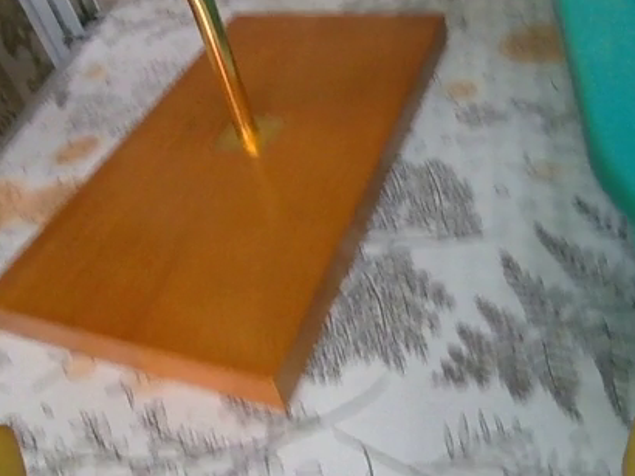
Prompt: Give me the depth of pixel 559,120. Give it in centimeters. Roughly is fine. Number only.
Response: 25

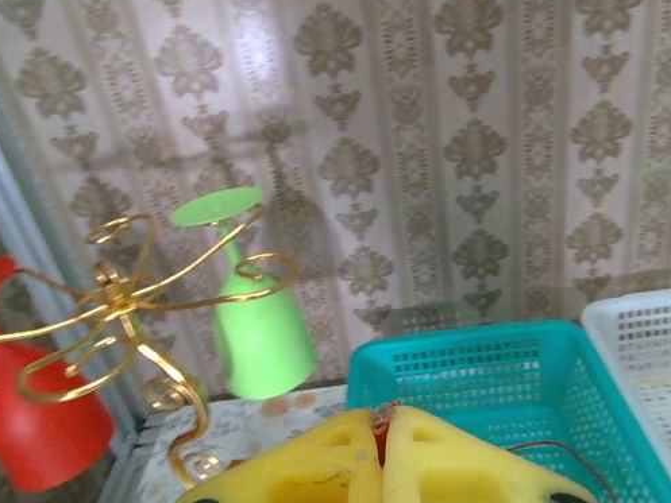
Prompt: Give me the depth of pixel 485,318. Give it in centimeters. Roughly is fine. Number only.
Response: 68

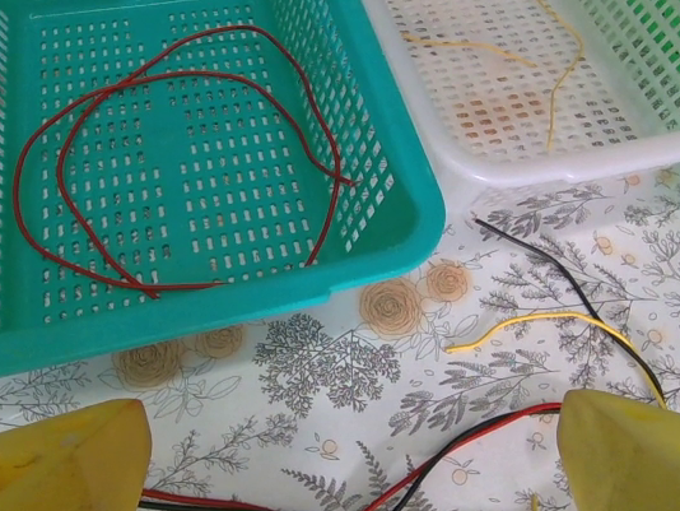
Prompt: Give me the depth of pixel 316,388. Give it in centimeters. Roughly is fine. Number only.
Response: 29

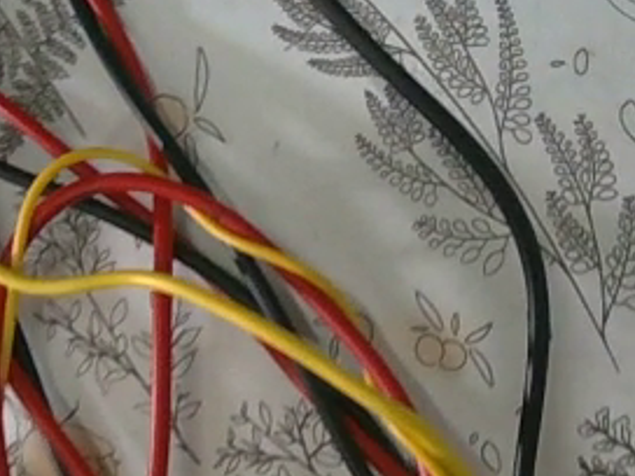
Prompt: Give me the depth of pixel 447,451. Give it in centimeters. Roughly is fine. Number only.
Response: 13

